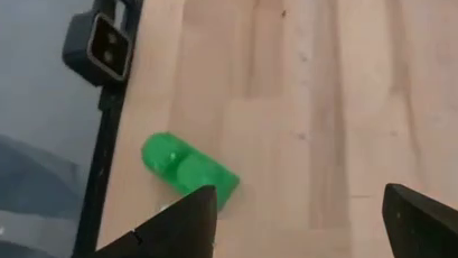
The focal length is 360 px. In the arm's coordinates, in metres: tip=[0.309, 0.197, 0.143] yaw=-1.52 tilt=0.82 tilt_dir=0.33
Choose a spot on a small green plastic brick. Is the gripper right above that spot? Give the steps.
Small green plastic brick: at (176, 162)
Where the gripper would land: (340, 252)
Offset right in the picture ≈ -0.099 m
Offset up in the picture ≈ 0.056 m
Picture right, in the arm's axes = (cos(yaw), sin(yaw)) = (cos(-1.52), sin(-1.52)) = (0.051, -0.999)
Picture up, in the arm's axes = (-sin(yaw), cos(yaw)) = (0.999, 0.051)
Move = offset right · picture right + offset up · picture up = -0.099 · (0.051, -0.999) + 0.056 · (0.999, 0.051) = (0.051, 0.102) m
Target = tip + move = (0.309, 0.197) + (0.051, 0.102) = (0.360, 0.299) m
Length of the move = √(0.051² + 0.102²) = 0.114 m
Lined up (within 0.02 m)? 0.114 ≥ 0.02, so no
